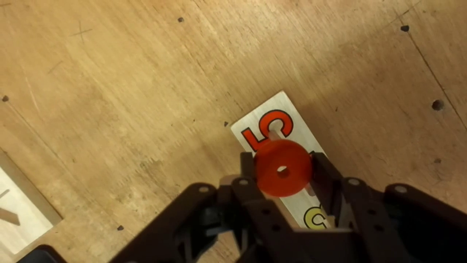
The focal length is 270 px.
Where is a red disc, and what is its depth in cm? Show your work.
Location: (277, 153)
Endpoints: (255, 154), (308, 182)
Span in the image = √((308 − 255)² + (182 − 154)²) = 60 px
Real span ≈ 3.7 cm
Distance from the camera = focal length × real span ÷ span in the image = 270 × 3.7 ÷ 60 = 16.6 cm
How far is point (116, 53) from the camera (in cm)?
22.5
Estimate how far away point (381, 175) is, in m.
0.237
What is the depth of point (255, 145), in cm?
23.4
